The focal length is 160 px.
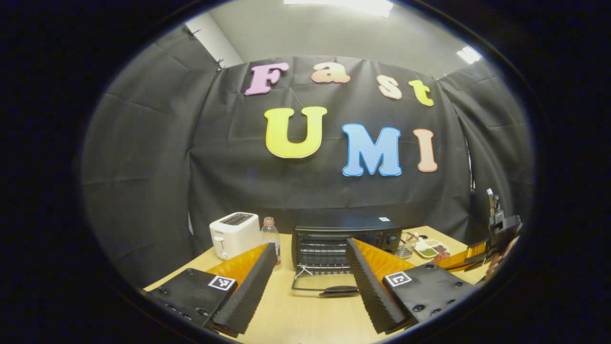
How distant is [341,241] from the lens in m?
0.607

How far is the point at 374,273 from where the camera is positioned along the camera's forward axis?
74mm

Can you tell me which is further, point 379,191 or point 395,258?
point 379,191

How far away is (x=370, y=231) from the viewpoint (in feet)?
1.315

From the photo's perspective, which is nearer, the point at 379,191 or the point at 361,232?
the point at 361,232

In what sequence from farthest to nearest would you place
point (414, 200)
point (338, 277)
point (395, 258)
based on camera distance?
point (414, 200)
point (338, 277)
point (395, 258)

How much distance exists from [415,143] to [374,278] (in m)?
0.992

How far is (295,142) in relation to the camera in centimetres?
80.0

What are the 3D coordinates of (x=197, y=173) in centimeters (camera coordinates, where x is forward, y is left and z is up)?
(76.2, 66.0, 1.9)

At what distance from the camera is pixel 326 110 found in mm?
794

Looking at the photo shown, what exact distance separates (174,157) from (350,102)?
1.072 m

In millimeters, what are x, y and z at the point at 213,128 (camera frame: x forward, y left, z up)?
(796, 581, 338)

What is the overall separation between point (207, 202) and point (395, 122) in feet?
4.188

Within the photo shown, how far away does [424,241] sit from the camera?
50.5 centimetres

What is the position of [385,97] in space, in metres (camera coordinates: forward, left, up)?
(0.782, -0.529, 0.591)

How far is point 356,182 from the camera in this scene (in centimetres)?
76.2

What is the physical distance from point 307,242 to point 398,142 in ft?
2.576

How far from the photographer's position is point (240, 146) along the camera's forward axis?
31.10 inches

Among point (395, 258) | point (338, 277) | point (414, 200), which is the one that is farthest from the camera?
point (414, 200)

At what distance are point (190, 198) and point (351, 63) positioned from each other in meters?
1.535

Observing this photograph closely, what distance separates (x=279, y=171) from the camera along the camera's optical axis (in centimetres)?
78.1

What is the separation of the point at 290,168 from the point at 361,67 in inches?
38.50

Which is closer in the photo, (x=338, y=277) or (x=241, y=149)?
(x=338, y=277)
